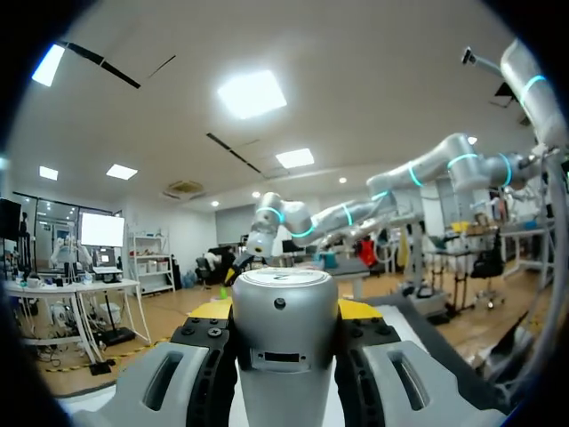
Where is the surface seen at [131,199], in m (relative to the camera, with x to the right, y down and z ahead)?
(-4.050, -0.522, 3.565)

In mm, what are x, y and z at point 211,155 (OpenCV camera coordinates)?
(-1313, -1095, 2864)

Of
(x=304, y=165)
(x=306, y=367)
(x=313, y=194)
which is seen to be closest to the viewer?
(x=306, y=367)

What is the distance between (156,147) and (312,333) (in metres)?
3.189

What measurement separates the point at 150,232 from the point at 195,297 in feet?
6.906

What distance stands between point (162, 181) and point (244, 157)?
1.977 m

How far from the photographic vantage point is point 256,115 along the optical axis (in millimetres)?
2101

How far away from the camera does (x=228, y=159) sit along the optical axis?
3.134m

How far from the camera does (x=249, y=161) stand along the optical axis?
3.323 metres

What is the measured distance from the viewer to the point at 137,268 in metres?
3.184

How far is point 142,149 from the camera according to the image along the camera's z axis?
2126 millimetres

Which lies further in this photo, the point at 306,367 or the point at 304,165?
the point at 304,165

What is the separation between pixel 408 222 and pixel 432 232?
11.652ft

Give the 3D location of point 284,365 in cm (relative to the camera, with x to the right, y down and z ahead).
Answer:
(-0.2, 6.4, 6.5)

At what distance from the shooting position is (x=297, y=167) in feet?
12.743

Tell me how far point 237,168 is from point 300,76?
2349 mm

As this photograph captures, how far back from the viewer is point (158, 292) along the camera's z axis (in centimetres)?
369.5

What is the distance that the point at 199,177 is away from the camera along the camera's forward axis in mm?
3604

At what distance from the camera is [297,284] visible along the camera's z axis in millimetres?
74

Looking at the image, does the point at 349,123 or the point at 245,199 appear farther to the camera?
the point at 245,199

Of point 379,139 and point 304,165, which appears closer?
point 379,139

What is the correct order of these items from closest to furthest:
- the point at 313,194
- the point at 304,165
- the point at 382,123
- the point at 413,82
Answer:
the point at 413,82, the point at 382,123, the point at 304,165, the point at 313,194

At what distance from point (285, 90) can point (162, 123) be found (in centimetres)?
160.2
